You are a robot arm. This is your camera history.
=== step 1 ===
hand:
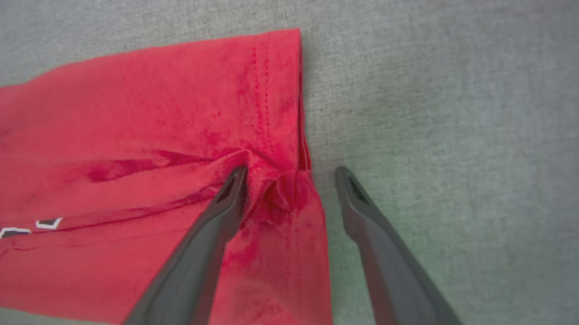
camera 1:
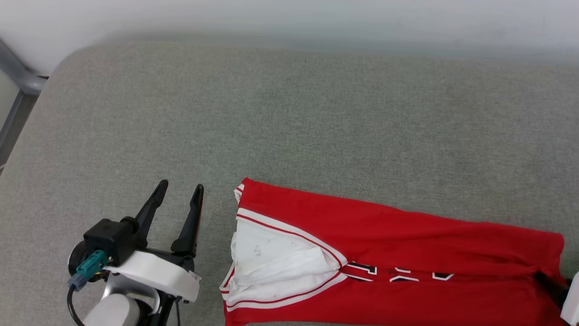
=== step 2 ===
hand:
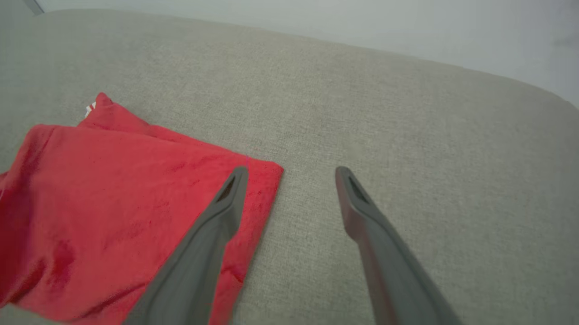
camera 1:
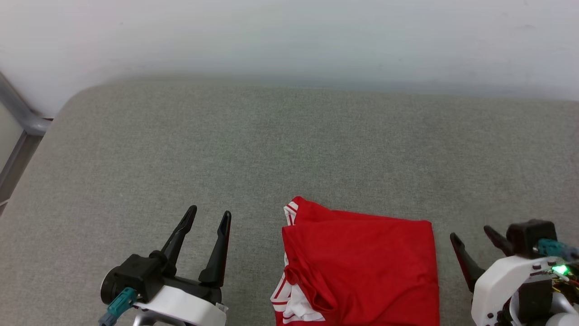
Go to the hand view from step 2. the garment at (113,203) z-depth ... 16.9 centimeters.
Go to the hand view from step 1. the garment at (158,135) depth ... 10.4 centimeters.
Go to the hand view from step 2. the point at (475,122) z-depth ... 26.4 centimeters.
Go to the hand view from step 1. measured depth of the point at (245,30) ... 10.2 centimeters.
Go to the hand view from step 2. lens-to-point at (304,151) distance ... 22.6 centimeters.
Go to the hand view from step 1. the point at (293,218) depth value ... 10.0 centimeters.
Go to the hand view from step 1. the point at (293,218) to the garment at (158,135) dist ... 7.4 centimeters.
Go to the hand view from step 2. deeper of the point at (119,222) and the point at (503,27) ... The point at (503,27).
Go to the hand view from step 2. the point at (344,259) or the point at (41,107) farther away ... The point at (41,107).
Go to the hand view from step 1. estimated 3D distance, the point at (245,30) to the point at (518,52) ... 11.5 centimeters.
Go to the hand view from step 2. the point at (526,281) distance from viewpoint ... 16.7 centimeters.
